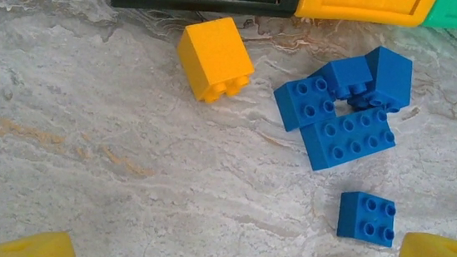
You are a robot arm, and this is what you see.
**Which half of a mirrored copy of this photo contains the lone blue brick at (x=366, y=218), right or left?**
Left

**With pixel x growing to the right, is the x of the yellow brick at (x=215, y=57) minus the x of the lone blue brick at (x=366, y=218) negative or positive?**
Negative

